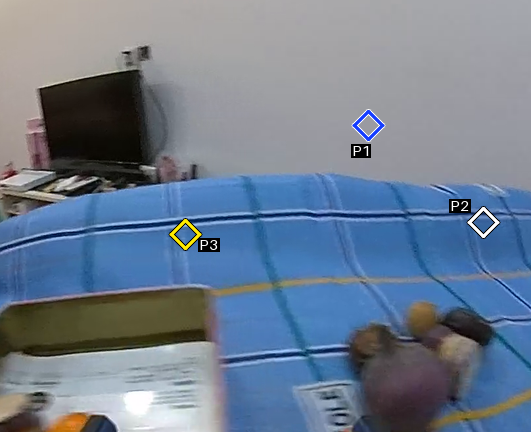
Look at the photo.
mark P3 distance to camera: 35.4 cm
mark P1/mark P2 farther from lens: mark P1
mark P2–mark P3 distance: 31.9 cm
